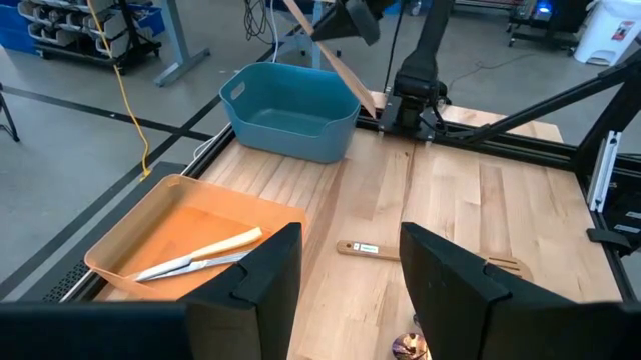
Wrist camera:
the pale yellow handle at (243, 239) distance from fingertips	427 millimetres
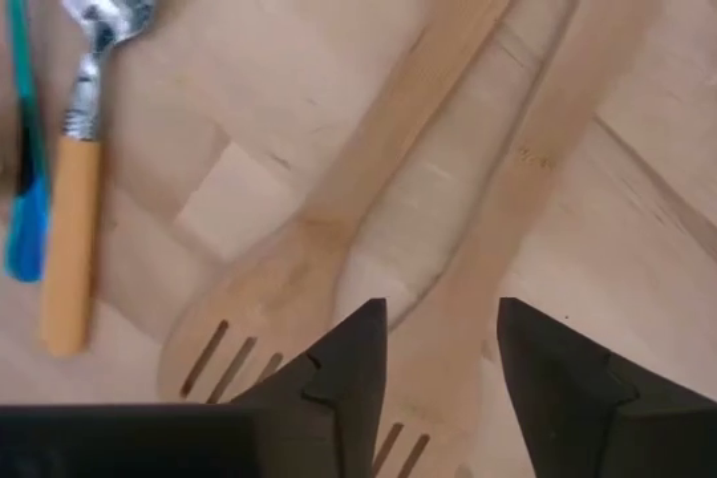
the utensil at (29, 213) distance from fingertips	172 millimetres
